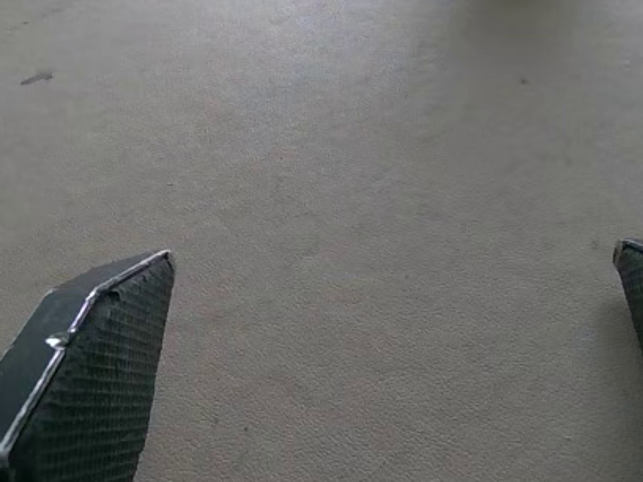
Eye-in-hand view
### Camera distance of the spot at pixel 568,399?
9.1 cm.

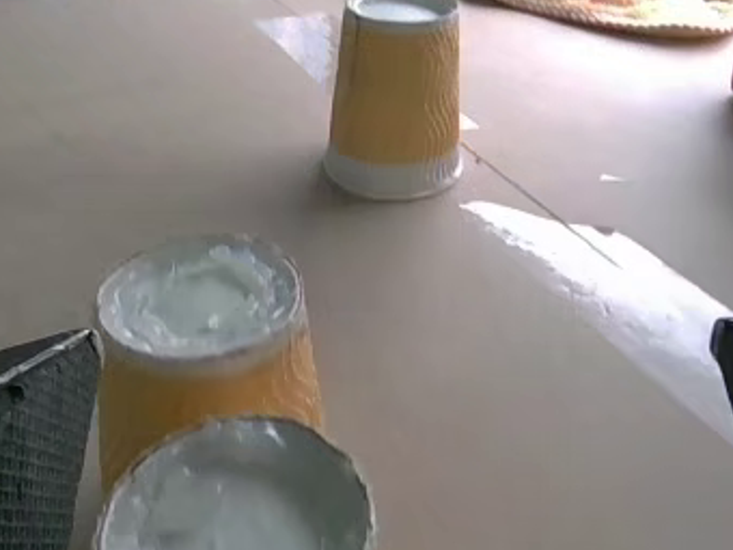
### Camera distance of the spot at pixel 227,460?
16.5 cm.

